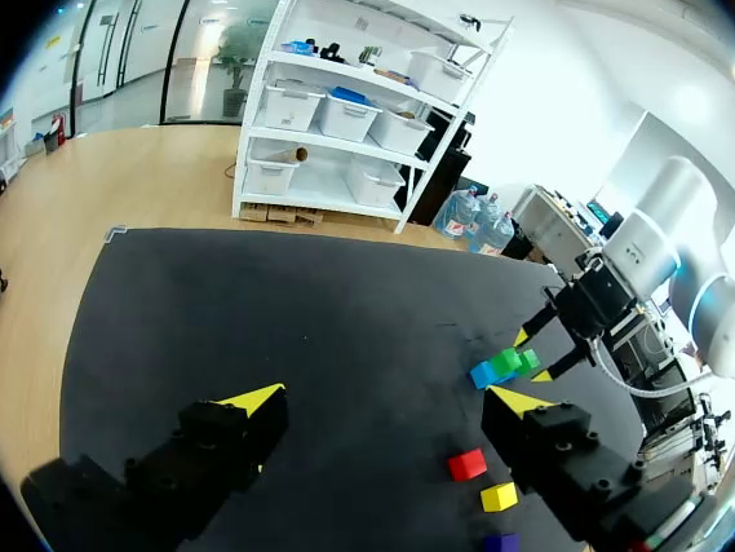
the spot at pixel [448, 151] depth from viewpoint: 1.7 m
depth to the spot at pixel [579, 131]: 1.9 m
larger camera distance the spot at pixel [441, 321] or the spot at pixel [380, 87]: the spot at pixel [380, 87]
